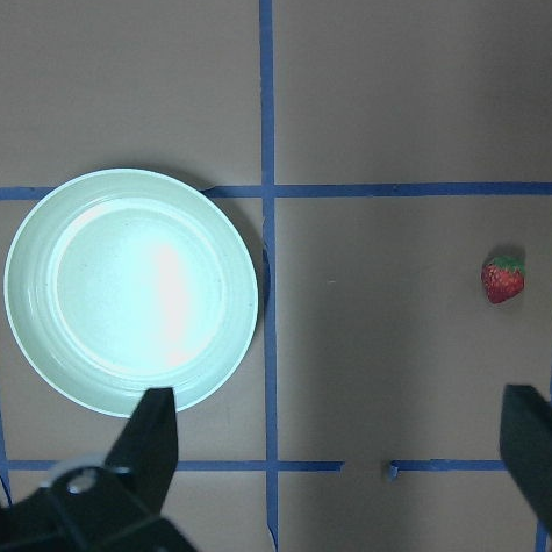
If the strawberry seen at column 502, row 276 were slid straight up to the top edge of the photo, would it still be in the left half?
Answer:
no
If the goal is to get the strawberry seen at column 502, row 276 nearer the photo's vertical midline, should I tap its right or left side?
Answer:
right
